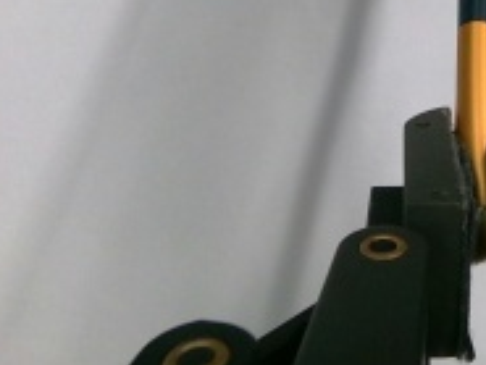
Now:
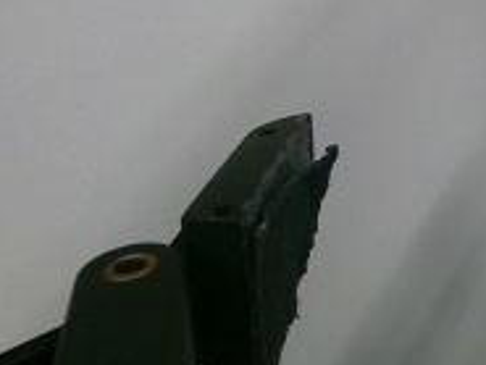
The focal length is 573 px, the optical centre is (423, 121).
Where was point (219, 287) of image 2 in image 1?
on the gripper
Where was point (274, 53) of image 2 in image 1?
[52, 311]
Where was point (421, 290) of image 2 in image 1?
out of view
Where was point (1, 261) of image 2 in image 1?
out of view
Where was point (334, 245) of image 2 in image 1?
out of view
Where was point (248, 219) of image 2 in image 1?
on the gripper
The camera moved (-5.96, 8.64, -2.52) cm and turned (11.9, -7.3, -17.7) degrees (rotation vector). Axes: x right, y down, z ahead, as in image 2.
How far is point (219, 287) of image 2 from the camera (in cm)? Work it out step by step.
In image 1: it moves with the camera, so can't triangulate
Depth by eye ≈ 7.0 cm
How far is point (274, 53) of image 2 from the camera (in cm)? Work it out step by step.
In image 1: (52, 311)
Lens distortion: too large to triangulate
Depth by eye ≈ 20.6 cm
